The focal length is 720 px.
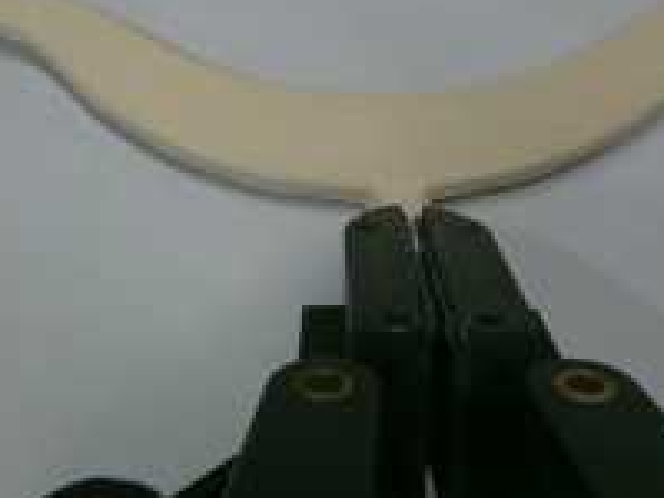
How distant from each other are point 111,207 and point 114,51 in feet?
0.092

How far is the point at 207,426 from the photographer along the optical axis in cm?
10.7

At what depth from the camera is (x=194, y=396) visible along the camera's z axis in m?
0.108

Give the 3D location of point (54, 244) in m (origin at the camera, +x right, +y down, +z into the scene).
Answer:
(-0.045, -0.001, 0.119)

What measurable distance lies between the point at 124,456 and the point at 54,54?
7.0 centimetres

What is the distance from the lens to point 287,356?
11.0 centimetres

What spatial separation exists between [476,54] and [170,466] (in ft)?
0.280

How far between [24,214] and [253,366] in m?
0.048

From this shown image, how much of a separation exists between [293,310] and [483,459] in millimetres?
45

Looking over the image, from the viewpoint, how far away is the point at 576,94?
120 millimetres

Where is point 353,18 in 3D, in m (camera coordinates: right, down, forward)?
(0.004, -0.043, 0.133)

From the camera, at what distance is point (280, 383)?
0.068 metres

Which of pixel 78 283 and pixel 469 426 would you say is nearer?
pixel 469 426

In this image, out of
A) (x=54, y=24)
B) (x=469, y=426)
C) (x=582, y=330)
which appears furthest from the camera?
(x=54, y=24)

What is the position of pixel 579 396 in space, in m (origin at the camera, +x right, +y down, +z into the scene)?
(0.023, 0.013, 0.066)

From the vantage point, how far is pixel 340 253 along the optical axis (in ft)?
0.344

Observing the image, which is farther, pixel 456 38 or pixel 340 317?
pixel 456 38

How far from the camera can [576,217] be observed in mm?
115

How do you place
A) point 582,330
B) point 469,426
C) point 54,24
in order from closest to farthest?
point 469,426 → point 582,330 → point 54,24

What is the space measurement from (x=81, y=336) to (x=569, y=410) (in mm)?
77

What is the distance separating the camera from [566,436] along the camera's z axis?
0.199ft

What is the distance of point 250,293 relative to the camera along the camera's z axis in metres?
0.114
